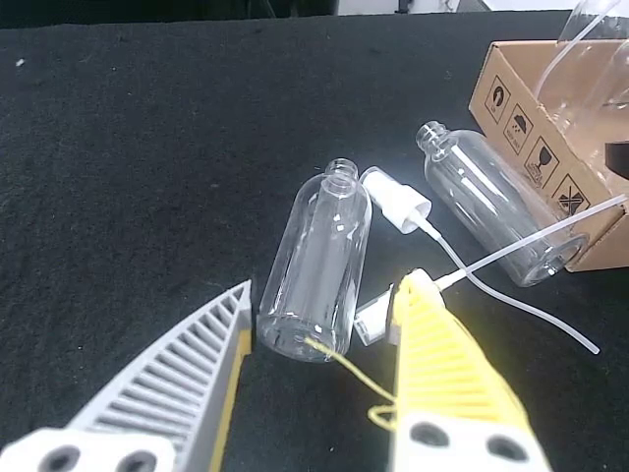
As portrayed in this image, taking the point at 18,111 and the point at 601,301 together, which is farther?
the point at 18,111

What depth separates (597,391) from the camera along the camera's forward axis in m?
0.21

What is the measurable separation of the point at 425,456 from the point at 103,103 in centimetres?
37.0

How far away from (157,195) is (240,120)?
9.7cm

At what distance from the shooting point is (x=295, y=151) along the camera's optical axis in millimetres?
329

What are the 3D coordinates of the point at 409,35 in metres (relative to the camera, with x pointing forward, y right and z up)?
(0.456, 0.109, 0.196)

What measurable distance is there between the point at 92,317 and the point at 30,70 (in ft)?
0.92

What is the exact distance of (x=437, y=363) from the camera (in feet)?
0.33

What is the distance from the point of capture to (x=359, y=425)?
0.659 ft

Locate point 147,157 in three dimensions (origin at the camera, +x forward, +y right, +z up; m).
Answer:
(0.321, -0.110, 0.051)

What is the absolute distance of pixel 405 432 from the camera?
0.08 meters

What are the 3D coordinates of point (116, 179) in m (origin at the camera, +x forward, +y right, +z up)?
(0.305, -0.126, 0.034)

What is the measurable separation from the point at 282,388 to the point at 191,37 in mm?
364

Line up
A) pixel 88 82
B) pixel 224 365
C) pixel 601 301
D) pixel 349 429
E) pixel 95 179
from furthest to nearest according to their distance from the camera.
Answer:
pixel 88 82 > pixel 95 179 > pixel 601 301 > pixel 349 429 > pixel 224 365

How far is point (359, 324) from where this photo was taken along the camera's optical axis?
8.84 inches

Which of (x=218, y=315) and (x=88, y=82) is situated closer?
(x=218, y=315)

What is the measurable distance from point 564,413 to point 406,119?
9.22 inches

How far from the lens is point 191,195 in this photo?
0.30 meters

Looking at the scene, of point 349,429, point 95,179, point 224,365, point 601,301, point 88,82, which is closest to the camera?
point 224,365

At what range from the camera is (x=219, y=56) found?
1.375 ft

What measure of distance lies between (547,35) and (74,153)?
0.46m

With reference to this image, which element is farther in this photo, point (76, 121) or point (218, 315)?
point (76, 121)

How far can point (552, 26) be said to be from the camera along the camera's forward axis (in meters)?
0.48
